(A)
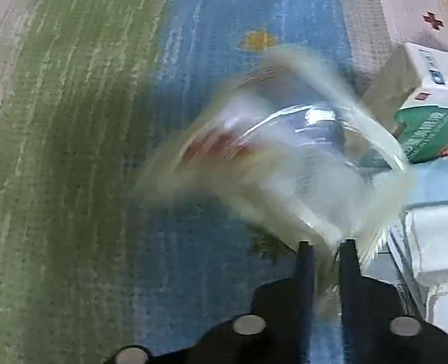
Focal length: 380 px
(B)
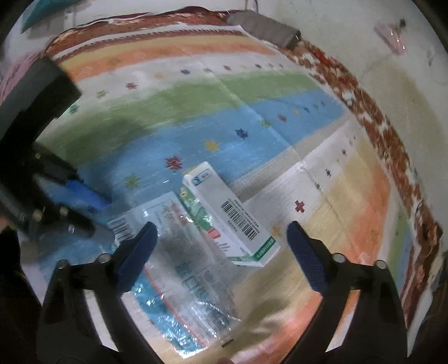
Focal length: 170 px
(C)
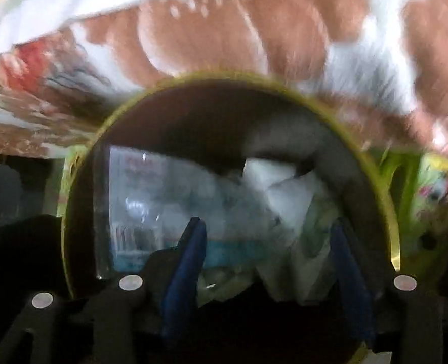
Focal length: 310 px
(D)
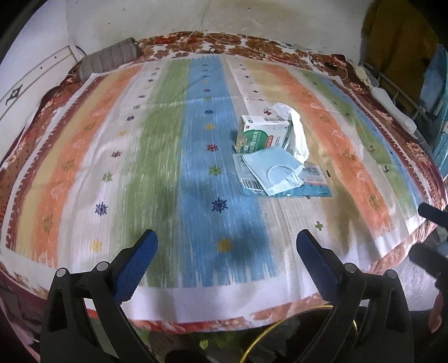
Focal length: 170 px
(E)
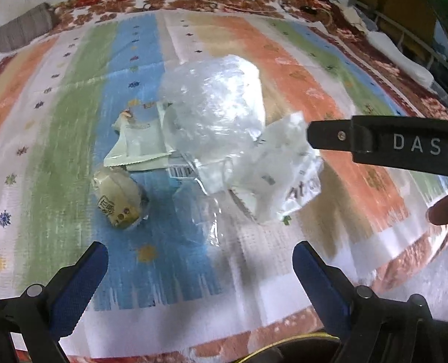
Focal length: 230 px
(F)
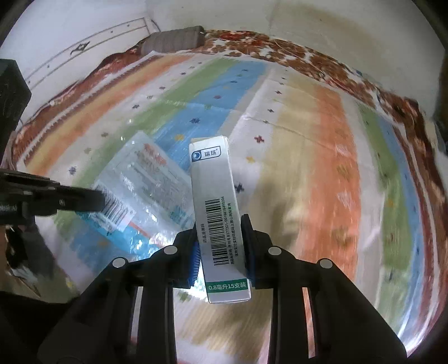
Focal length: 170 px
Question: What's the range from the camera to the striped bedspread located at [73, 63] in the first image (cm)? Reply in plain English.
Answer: Somewhere near 18.9 cm.

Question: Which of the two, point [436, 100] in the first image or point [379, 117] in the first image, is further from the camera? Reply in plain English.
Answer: I'd go with point [379, 117] in the first image.

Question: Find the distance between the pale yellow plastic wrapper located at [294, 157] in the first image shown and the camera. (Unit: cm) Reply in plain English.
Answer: Looks like 11.7 cm.

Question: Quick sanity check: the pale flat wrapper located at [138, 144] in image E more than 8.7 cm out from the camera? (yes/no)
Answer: Yes

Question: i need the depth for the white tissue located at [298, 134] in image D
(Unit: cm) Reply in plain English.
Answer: Around 26.5 cm.

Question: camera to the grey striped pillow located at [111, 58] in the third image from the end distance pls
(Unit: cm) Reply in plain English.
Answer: It's 56.6 cm away.

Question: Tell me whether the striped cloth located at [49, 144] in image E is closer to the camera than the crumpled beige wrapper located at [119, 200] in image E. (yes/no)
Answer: No

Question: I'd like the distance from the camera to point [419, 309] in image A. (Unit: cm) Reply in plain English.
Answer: The camera is 14.6 cm from point [419, 309] in image A.

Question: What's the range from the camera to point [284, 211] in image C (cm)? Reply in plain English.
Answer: Point [284, 211] in image C sits about 33.3 cm away.

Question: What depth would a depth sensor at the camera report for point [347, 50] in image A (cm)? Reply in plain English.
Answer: Close to 21.6 cm.

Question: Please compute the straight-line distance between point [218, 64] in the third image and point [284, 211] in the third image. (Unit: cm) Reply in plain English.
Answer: My estimate is 19.1 cm.

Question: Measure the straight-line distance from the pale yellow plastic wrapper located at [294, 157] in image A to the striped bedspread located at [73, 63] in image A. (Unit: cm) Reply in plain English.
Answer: ~14.0 cm

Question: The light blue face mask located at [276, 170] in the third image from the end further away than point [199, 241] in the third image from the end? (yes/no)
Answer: Yes

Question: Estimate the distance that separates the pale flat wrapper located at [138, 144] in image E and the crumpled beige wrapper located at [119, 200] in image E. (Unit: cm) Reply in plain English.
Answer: Looks like 5.9 cm.

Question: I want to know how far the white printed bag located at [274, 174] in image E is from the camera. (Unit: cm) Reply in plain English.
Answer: Looks like 20.3 cm.

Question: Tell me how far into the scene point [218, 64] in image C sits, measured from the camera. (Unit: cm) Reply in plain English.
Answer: Point [218, 64] in image C sits about 19.1 cm away.

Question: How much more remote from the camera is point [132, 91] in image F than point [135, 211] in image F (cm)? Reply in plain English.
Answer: Depth difference is 31.4 cm.

